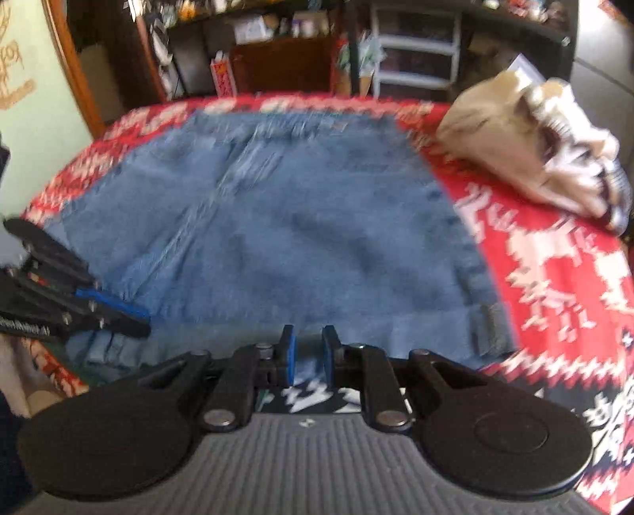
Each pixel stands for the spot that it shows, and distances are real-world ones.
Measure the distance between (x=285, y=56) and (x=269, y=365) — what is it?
1.603 metres

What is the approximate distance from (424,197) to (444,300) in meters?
0.108

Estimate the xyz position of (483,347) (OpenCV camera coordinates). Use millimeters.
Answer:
(114, 56, 157)

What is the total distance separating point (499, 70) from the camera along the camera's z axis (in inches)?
34.13

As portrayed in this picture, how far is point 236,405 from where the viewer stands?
6.2 cm

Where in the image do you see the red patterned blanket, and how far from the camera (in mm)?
(555,253), 201 mm

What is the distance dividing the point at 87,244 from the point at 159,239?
0.121 m

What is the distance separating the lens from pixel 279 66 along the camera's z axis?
51.88 inches

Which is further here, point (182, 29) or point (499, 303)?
point (182, 29)

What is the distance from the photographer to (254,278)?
0.214 metres

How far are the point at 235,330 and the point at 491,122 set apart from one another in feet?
1.014

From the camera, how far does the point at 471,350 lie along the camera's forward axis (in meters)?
0.159

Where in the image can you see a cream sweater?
(546, 158)

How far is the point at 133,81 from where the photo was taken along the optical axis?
73.70 inches

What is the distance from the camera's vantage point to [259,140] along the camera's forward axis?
336mm

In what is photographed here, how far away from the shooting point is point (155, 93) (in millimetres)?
1521

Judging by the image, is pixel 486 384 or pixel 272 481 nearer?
pixel 272 481

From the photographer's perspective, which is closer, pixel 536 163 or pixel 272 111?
pixel 536 163

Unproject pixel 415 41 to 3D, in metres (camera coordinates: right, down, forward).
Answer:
(0.573, -1.138, 1.131)
